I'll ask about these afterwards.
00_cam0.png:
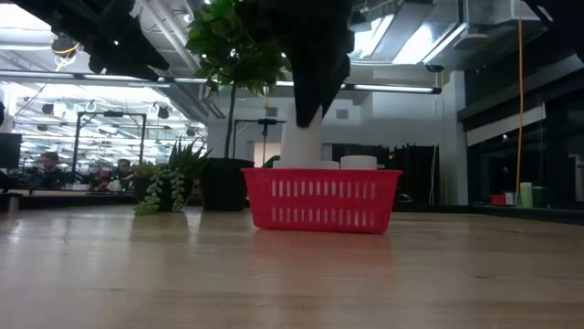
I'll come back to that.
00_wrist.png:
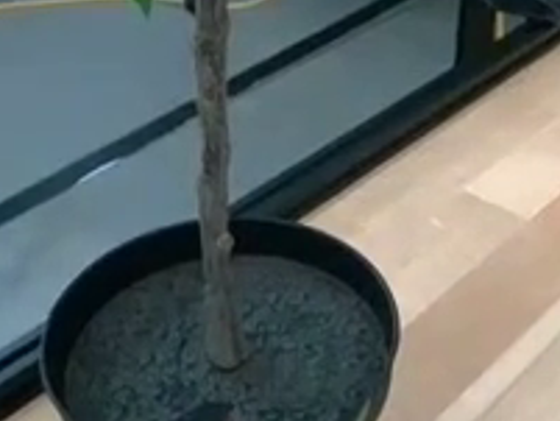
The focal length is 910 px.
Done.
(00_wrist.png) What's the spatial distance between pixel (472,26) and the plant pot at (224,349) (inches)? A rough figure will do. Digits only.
18
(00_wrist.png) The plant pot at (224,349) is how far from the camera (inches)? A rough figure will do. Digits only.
12
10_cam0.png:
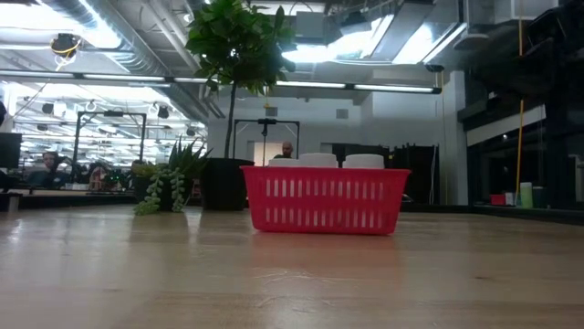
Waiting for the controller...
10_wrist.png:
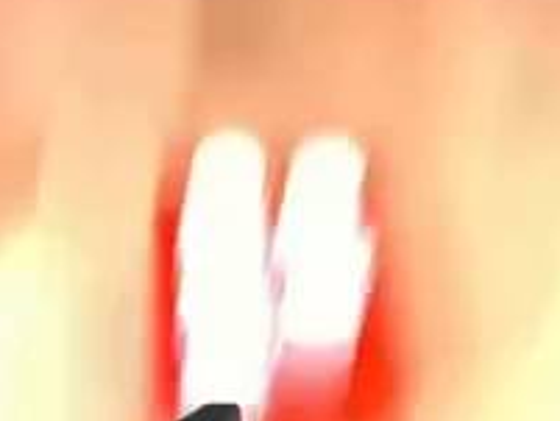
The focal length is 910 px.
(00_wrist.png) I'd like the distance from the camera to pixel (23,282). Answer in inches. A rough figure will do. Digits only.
79
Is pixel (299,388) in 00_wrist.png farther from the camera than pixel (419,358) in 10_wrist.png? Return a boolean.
false
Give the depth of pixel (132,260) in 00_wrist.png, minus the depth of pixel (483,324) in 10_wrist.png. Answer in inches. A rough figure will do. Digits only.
-6
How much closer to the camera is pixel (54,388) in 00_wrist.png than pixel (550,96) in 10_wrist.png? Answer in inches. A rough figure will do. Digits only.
15
